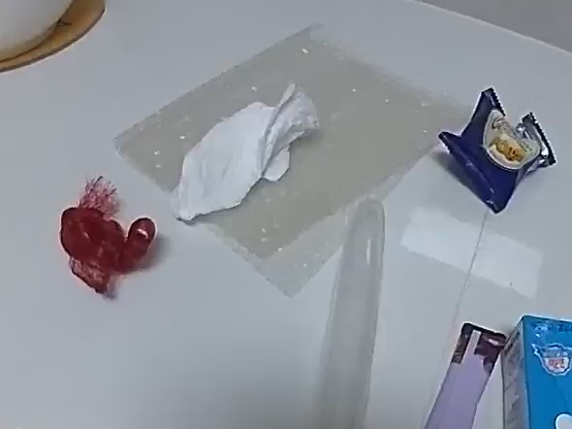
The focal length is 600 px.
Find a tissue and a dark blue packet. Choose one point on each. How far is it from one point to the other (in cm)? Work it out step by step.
Tissue: at (246, 146), depth ≈ 38.8 cm
Dark blue packet: at (494, 149), depth ≈ 39.5 cm
Difference in the image plane ≈ 17.0 cm
Depth difference = 39.5 - 38.8 = 0.7 cm
Distance = √(difference in the image plane² + depth difference²) = √(17.0² + 0.7²) = 17.0 cm
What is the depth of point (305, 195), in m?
0.404
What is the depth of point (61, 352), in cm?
32.2
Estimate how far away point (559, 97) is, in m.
0.510
